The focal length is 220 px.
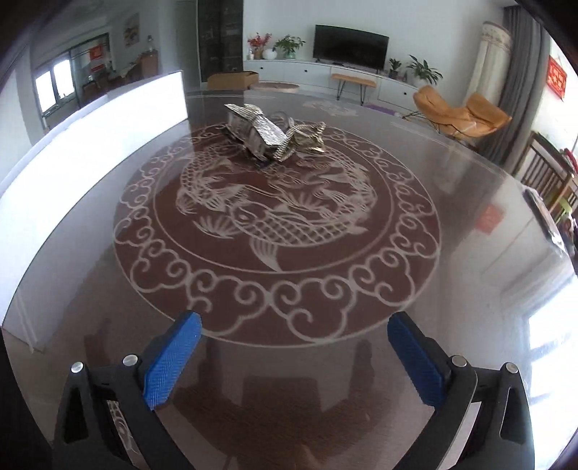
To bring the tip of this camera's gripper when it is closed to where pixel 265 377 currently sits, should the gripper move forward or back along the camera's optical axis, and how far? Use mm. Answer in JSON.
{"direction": "back", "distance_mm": 23}

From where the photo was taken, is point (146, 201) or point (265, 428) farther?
point (146, 201)

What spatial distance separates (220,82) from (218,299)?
3.107 meters

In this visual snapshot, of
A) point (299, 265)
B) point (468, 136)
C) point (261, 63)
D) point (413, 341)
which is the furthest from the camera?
point (261, 63)

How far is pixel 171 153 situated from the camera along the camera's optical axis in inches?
9.63

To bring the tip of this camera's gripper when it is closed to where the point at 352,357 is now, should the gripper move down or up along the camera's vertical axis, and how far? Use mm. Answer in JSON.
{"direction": "down", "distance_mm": 27}

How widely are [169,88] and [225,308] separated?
369 mm

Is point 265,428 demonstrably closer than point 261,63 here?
Yes

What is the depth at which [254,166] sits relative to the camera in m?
0.223

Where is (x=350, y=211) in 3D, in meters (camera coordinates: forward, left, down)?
(0.188, -0.051, -0.032)

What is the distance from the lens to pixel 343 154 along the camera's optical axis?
0.250m

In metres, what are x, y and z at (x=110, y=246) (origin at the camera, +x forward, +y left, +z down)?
(0.152, 0.164, -0.002)

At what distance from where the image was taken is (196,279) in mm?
140

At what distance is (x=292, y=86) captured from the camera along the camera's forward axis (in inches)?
83.26

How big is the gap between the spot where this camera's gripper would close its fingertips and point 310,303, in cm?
1.2

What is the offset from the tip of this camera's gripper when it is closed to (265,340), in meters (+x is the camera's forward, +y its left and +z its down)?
(-0.010, 0.017, 0.016)

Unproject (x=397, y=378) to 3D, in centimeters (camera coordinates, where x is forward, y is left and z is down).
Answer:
(10.6, -6.3, 7.7)

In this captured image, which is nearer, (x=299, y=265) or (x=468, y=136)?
(x=299, y=265)

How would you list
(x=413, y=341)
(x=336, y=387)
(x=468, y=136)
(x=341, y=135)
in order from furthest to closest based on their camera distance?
1. (x=468, y=136)
2. (x=341, y=135)
3. (x=336, y=387)
4. (x=413, y=341)

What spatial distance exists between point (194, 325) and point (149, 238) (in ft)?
0.330

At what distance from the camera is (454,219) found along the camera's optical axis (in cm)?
19.5

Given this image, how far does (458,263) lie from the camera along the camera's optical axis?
160mm

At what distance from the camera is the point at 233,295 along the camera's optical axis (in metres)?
0.135

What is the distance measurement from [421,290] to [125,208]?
278 mm

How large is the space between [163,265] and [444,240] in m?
0.241

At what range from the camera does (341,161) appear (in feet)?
0.785

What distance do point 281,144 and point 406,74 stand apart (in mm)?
2809
